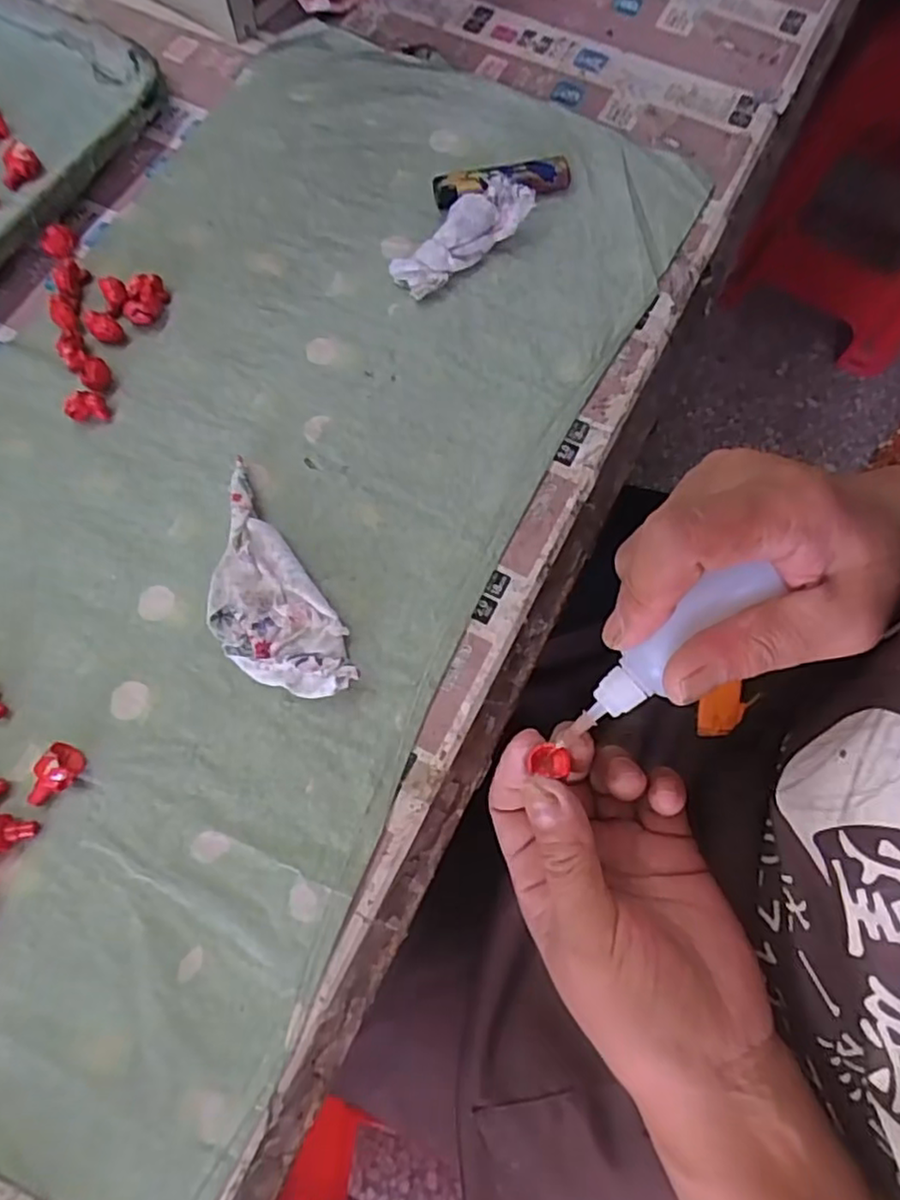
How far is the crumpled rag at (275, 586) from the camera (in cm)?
31.0
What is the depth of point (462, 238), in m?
0.350
